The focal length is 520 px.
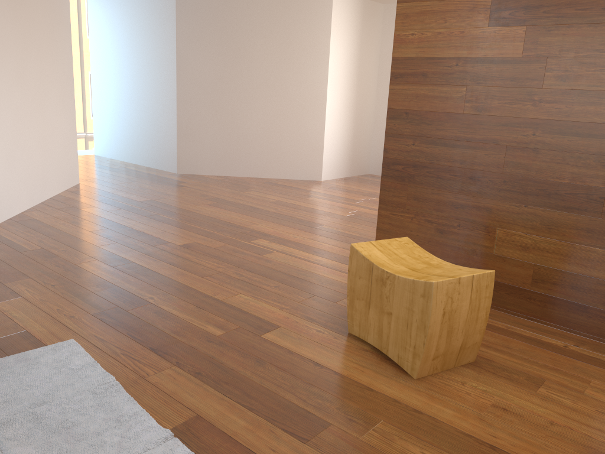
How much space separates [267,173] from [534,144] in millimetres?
4405

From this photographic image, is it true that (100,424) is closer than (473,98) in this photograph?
Yes

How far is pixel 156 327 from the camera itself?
7.99ft

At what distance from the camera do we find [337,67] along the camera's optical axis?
649cm

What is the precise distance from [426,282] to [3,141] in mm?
3529

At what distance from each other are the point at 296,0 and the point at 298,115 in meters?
1.32

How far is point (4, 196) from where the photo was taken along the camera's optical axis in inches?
160

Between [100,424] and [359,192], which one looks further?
[359,192]

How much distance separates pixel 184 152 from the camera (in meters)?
6.61

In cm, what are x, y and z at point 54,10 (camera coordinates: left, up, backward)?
(232, 202, -490)

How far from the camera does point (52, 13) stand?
486 centimetres

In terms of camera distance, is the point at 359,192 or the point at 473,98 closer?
the point at 473,98

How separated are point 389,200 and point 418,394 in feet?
4.69

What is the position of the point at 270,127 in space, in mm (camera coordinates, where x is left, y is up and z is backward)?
(402, 1235, -6540)

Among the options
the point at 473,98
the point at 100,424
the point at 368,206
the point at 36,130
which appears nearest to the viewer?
the point at 100,424

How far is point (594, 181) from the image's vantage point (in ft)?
8.00

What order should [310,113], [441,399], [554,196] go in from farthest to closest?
[310,113], [554,196], [441,399]

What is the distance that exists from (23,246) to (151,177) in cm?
289

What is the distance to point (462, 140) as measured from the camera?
2.82m

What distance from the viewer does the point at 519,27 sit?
255cm

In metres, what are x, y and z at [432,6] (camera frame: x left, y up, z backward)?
(-0.70, 1.19, -2.82)

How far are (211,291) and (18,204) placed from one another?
2361 millimetres

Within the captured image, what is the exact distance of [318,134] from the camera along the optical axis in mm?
6563
